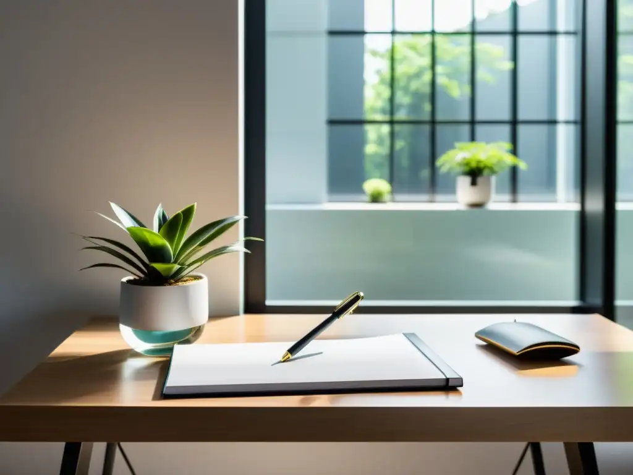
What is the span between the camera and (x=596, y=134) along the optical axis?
5.04 feet

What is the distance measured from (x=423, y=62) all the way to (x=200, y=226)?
3.57 feet

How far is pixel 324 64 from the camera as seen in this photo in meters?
1.73

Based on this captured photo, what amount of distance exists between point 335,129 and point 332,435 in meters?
1.31

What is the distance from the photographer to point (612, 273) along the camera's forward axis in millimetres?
1511

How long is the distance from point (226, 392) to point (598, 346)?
664 mm

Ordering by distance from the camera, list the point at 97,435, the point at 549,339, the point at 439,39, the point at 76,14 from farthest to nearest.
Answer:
the point at 439,39, the point at 76,14, the point at 549,339, the point at 97,435

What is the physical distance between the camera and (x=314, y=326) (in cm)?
128

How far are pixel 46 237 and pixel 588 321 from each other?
1.16 metres

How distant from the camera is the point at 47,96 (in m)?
1.36

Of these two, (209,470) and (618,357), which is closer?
(618,357)

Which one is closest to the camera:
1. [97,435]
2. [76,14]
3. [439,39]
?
[97,435]

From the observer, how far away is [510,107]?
224 centimetres

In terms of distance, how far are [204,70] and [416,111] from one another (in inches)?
41.2

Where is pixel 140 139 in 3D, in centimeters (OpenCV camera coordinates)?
(-38, -21, 138)

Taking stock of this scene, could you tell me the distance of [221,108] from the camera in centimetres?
138

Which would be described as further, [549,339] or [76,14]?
[76,14]

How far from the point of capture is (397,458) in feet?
4.97

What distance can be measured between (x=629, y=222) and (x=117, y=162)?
1.16 meters

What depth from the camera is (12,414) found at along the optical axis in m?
0.82

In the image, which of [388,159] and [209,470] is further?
[388,159]

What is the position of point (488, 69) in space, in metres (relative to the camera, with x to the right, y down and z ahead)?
(0.61, -0.60, 2.28)

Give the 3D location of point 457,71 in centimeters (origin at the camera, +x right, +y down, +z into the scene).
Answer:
(49, -58, 221)
